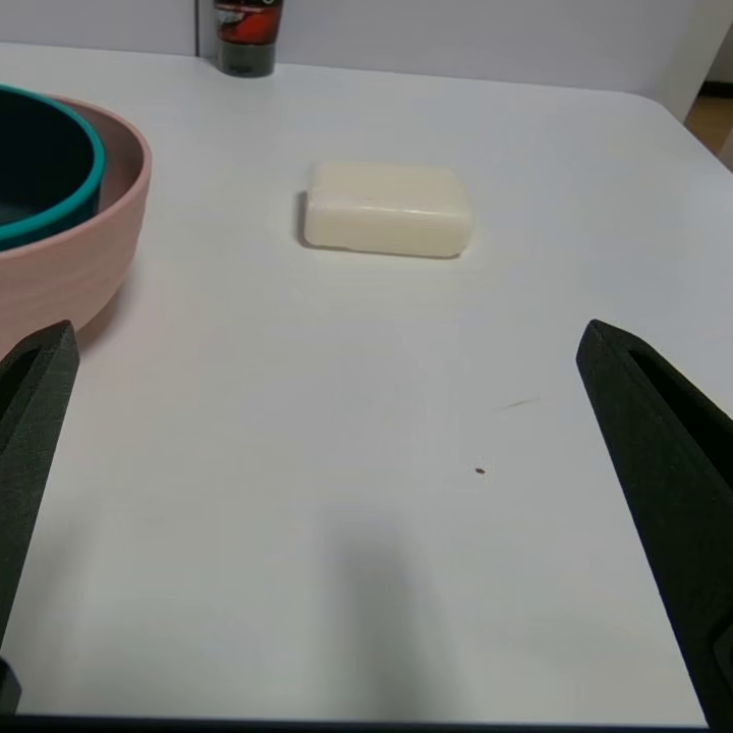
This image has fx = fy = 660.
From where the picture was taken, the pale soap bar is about 0.34 m away.
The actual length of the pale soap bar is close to 0.08 m.
